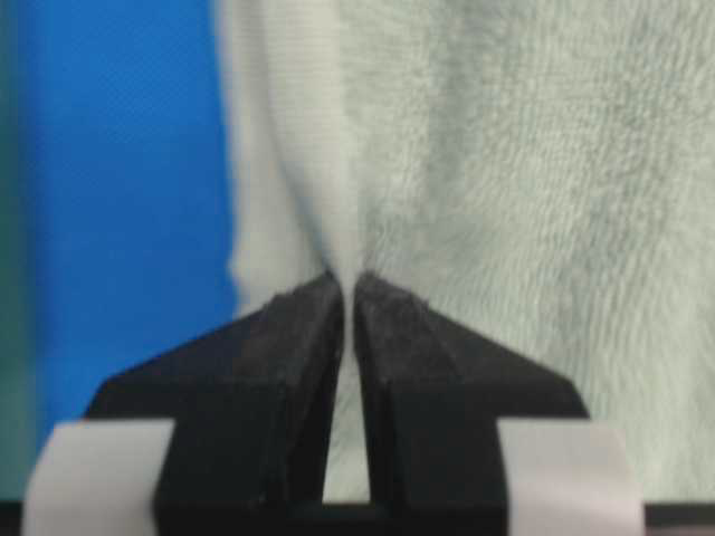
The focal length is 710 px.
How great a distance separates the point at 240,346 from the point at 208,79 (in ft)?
0.273

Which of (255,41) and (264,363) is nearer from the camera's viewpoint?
(264,363)

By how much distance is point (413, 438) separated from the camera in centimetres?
8.8

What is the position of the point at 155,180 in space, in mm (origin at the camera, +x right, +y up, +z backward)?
(-48, 21, -179)

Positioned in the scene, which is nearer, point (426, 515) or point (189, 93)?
point (426, 515)

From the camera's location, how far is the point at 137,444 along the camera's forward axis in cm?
7.7

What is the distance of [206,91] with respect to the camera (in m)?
0.168

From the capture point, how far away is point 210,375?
96 mm

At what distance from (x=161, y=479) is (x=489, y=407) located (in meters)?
0.040

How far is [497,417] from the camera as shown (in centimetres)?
8.9

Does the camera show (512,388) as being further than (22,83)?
No

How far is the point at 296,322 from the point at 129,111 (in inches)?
3.34

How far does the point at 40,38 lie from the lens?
172 mm

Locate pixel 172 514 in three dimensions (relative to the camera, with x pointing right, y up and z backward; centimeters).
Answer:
(-1.8, -2.6, -7.2)

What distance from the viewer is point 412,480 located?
81 millimetres

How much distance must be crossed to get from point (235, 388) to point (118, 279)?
0.108 metres

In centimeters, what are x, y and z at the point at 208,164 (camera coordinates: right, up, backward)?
(-3.3, 2.4, -17.4)

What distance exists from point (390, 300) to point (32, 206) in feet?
0.349

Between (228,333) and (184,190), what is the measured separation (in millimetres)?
73

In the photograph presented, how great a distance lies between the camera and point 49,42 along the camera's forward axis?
0.565 feet

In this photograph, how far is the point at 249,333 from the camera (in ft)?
0.375
